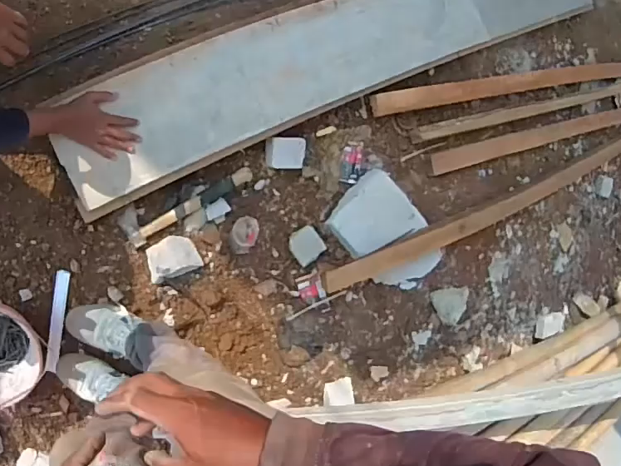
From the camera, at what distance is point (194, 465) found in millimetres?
347

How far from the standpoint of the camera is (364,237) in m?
1.336

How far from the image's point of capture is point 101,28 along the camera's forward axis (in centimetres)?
105.3

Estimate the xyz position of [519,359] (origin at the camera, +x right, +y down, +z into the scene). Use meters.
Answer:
(0.732, 0.414, 1.614)

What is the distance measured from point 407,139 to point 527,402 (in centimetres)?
78.2

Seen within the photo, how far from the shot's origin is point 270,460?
0.340 metres

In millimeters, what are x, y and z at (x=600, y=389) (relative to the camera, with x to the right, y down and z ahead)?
(732, 363, 1071)

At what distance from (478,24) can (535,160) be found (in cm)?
51.7

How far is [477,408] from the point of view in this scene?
1.113 metres

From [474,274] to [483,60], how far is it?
0.684 meters

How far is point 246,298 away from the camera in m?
1.288

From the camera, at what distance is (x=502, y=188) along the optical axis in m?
1.577

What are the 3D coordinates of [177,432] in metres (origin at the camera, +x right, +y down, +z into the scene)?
(-0.092, 0.147, 0.347)

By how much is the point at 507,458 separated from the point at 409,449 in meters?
0.076

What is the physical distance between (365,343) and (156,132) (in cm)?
80.5

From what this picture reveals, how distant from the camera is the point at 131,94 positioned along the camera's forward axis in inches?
40.40

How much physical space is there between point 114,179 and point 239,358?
0.557 m

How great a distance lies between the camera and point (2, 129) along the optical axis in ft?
3.235
